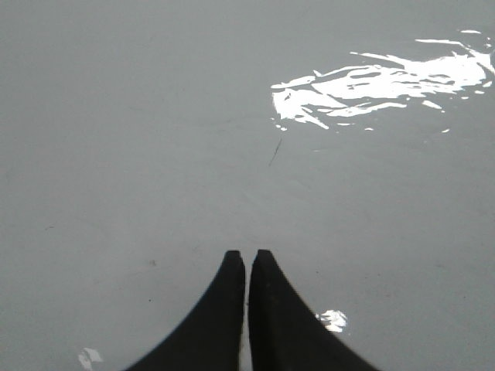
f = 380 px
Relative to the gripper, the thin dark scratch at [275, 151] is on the right.
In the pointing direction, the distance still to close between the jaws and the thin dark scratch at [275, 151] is 9.2 centimeters.
